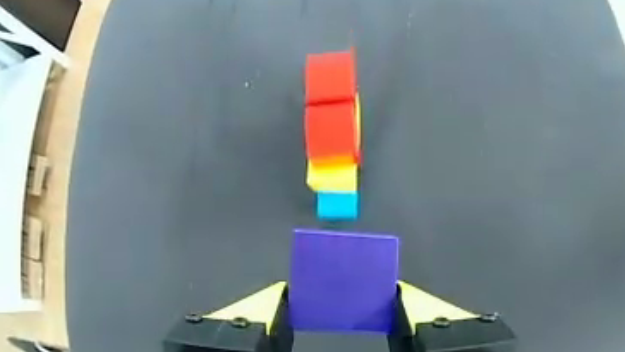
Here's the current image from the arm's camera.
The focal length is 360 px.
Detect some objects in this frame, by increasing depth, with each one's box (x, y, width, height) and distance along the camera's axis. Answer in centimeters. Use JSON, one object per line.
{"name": "red block", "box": [306, 100, 53, 63], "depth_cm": 20.9}
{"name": "red block", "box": [306, 50, 51, 55], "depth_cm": 21.9}
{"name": "yellow block", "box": [306, 161, 51, 31], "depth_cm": 23.2}
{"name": "blue block", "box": [318, 192, 41, 28], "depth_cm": 28.5}

